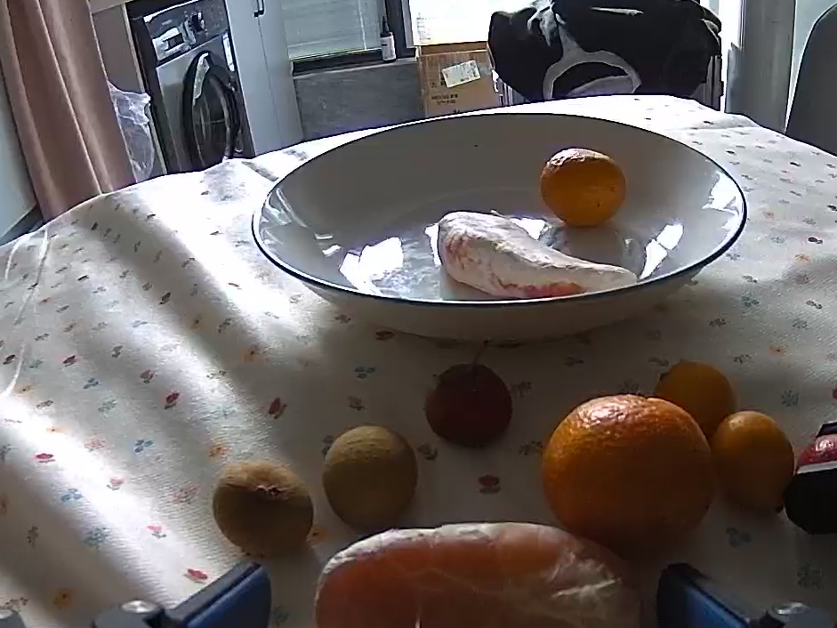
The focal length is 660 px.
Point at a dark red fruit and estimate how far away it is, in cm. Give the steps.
Location: (470, 404)
Edges: (434, 387), (508, 424)
Span in the image = √((508 − 434)² + (424 − 387)²) = 83 px
Actual span ≈ 2.5 cm
Depth = focal length × actual span ÷ span in the image = 660 × 2.5 ÷ 83 = 19.9 cm
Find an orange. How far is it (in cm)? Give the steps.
Location: (629, 480)
Edges: (627, 395), (627, 554)
Span in the image = 554 − 395 = 159 px
Actual span ≈ 3.9 cm
Depth = focal length × actual span ÷ span in the image = 660 × 3.9 ÷ 159 = 16.2 cm
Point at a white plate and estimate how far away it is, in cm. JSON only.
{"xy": [351, 220], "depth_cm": 30.3}
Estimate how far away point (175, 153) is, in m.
1.49
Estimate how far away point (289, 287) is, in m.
0.29
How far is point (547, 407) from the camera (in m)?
0.22
